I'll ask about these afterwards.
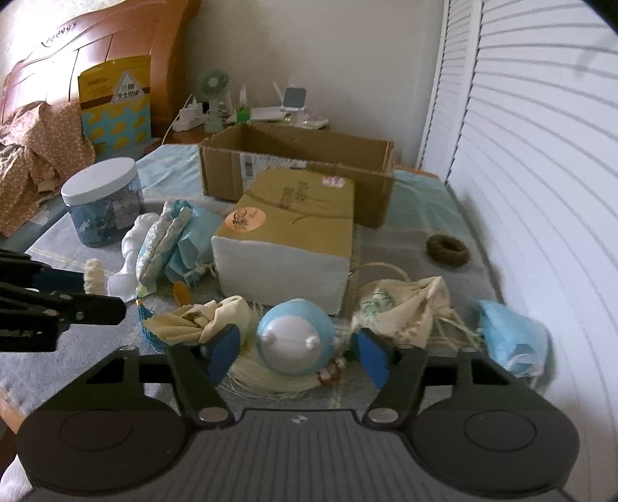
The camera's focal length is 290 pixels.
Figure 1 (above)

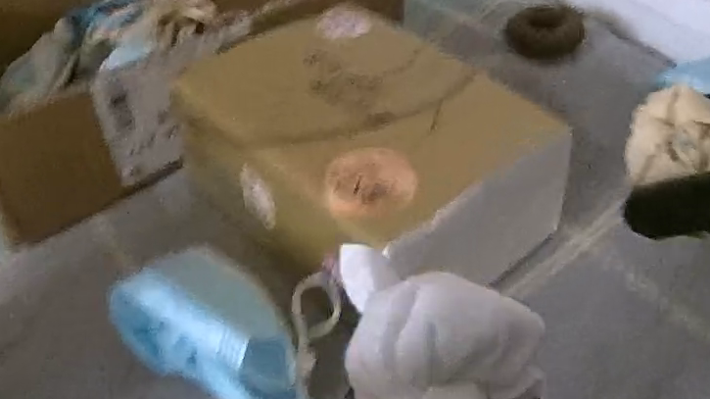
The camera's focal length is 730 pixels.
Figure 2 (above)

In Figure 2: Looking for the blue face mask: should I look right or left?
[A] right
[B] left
[B]
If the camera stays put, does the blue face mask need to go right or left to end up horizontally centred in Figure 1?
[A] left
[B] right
[A]
